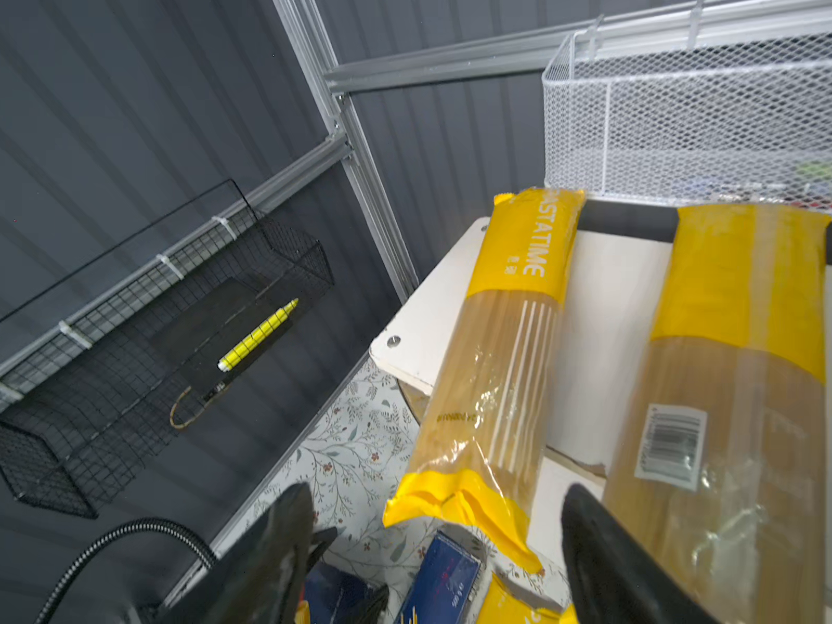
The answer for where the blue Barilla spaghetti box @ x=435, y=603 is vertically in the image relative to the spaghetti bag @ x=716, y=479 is down.
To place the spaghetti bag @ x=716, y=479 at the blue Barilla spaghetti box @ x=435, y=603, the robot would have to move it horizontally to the left in the image.
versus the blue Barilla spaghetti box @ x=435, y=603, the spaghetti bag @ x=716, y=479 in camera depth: closer
